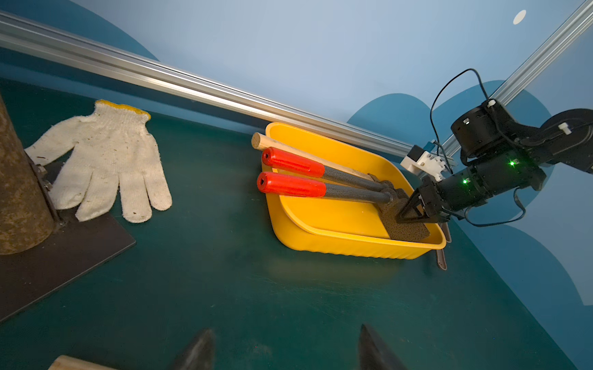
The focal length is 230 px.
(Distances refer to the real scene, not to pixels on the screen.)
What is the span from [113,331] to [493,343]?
0.581 metres

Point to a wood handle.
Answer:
(281, 146)

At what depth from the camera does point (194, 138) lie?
404 mm

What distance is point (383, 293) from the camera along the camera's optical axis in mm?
366

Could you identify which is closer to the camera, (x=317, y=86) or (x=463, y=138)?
(x=463, y=138)

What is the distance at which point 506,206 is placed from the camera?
63.4 cm

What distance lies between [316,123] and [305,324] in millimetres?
361

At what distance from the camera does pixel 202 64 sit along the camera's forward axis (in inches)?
15.70

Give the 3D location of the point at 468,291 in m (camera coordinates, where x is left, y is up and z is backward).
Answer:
(-0.358, -0.208, -0.484)

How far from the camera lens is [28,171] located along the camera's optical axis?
169 mm

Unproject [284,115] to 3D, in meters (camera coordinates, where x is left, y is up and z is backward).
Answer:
(0.025, 0.126, -0.459)

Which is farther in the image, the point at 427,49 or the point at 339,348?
the point at 427,49

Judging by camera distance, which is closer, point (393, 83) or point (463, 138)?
point (463, 138)

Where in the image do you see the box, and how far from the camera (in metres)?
(334, 248), 0.340 metres

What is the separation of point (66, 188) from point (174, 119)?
212 millimetres

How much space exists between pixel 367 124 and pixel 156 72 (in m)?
0.466

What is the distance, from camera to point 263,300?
267 millimetres

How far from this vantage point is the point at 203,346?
0.077 m

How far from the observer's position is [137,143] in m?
0.326
